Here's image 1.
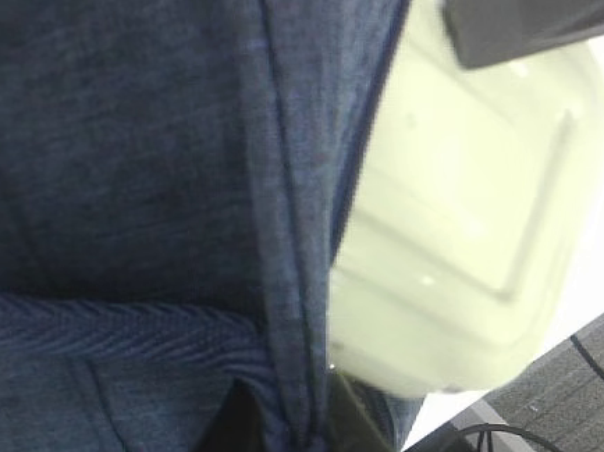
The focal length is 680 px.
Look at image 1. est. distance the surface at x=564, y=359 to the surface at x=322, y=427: 1.478 m
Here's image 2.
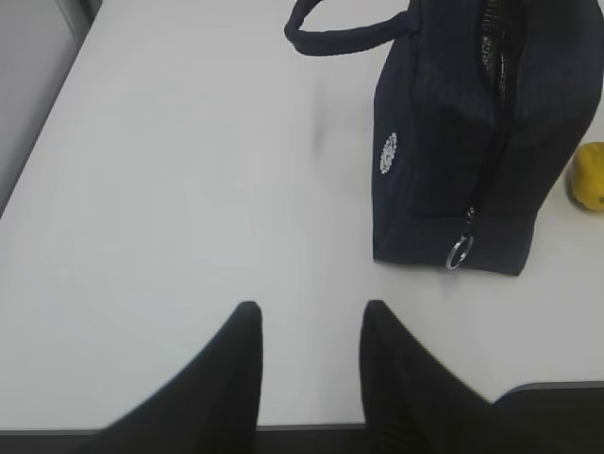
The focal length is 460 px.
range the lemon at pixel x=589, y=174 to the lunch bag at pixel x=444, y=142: 0.204 m
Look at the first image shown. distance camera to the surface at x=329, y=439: 0.093 m
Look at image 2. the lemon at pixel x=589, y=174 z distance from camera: 0.420 m
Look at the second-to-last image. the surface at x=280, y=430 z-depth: 0.096 m
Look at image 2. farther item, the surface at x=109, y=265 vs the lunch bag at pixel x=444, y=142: the surface at x=109, y=265
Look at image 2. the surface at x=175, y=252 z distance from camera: 0.436 m
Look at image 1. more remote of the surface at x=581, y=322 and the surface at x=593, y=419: the surface at x=593, y=419
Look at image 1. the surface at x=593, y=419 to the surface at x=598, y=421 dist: 0.012 m
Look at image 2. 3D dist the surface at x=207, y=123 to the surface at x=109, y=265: 0.200 m
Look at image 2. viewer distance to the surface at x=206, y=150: 0.517 m
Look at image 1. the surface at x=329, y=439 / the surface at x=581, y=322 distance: 0.390 m
